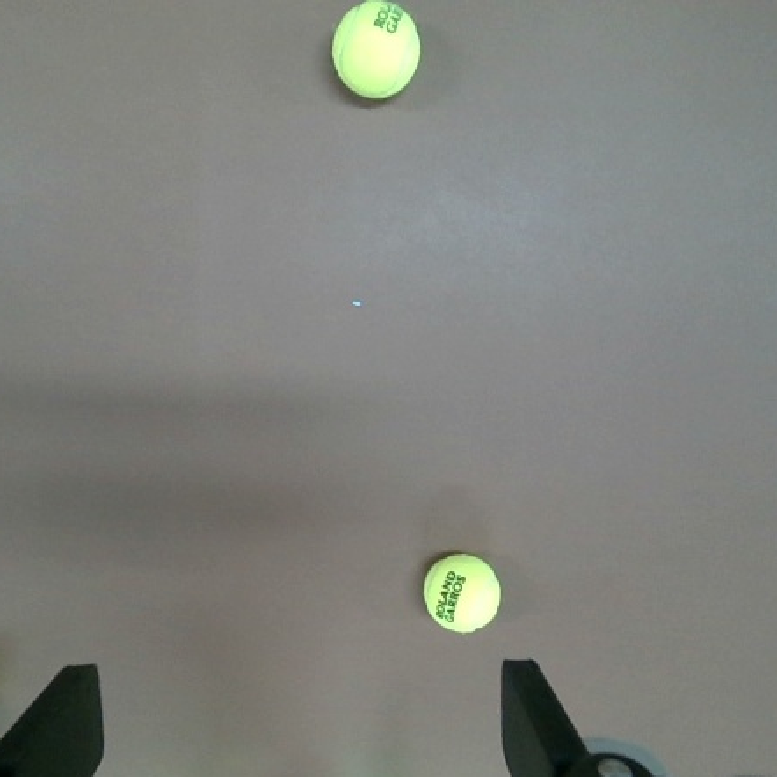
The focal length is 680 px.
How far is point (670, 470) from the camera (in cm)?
62.3
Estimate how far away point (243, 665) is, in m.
0.666
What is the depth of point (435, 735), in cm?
67.8
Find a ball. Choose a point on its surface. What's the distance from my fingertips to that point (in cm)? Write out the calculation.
Where the fingertips would meet: pixel (301, 672), depth ≈ 16.4 cm
Ball: pixel (375, 44), depth ≈ 50.5 cm
Forward = object depth - fingertip depth = 50.5 - 16.4 = 34.1 cm
Right of the fingertips ≈ 3.2 cm
Down from the fingertips ≈ -34.4 cm
Straight-line distance = √(forward² + right² + down²) = √(34.1² + 3.2² + (-34.4)²) = 48.5 cm
